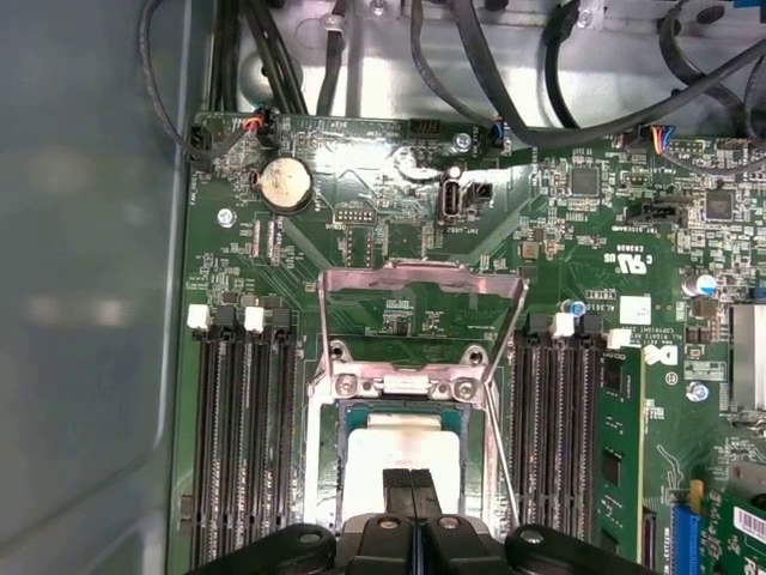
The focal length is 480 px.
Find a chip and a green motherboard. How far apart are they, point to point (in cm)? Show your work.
Chip: pixel (583, 176), depth: about 19.6 cm
Green motherboard: pixel (437, 258), depth: about 19.3 cm
Offset across the image: about 7.0 cm
Depth offset = 19.6 - 19.3 = 0.3 cm
Straight-line distance = sqrt(offset across the image^2 + depth offset^2) = sqrt(7.0^2 + 0.3^2) = 7.0 cm
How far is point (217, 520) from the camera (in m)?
0.183
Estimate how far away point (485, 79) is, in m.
0.149
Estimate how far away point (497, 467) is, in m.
0.188
